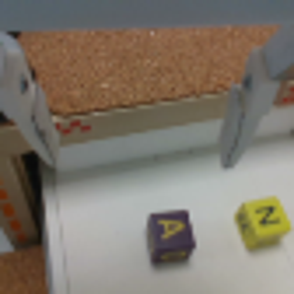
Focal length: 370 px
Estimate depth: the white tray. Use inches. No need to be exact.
about 14 inches

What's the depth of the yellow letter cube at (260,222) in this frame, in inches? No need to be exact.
about 13 inches

